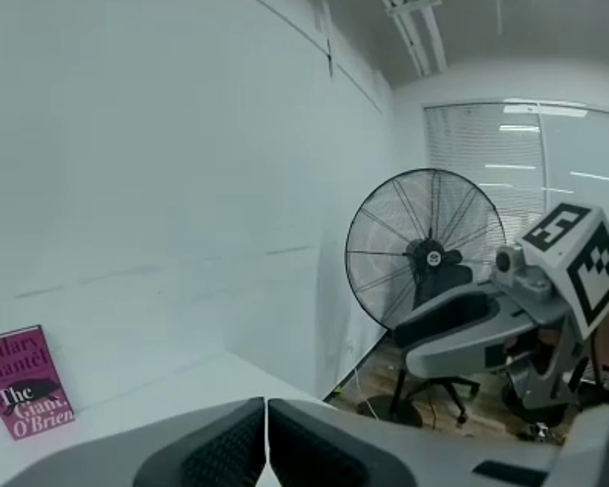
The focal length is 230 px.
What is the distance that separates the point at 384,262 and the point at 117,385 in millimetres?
1143

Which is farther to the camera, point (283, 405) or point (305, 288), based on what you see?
point (305, 288)

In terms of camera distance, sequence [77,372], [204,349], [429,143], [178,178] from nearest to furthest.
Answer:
[77,372] < [178,178] < [204,349] < [429,143]

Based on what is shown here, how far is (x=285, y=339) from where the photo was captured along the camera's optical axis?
0.93m

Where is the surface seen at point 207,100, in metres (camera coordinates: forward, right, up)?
(0.608, -0.268, 0.436)

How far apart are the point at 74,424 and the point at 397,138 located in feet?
9.32

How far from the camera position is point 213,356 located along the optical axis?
62.4 cm

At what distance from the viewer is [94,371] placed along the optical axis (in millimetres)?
338

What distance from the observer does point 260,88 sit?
2.574 ft

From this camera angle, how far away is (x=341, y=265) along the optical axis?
133.8cm

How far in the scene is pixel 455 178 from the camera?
97.5 cm

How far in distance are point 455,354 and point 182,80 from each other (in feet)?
2.62

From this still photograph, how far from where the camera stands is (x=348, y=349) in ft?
4.96

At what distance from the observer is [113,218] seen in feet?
1.35

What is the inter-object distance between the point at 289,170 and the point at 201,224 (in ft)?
1.51

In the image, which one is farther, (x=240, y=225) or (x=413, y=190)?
(x=413, y=190)

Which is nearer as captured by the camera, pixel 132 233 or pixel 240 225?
pixel 132 233

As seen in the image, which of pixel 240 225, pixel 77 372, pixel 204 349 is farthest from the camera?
pixel 240 225

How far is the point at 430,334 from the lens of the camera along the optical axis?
0.21 m

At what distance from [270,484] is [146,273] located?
51.3 cm

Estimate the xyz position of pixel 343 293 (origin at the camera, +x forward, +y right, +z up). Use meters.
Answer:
(1.374, 0.239, -0.295)

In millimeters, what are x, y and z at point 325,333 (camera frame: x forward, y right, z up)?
(1219, 124, -491)

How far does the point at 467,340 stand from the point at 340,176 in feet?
3.98
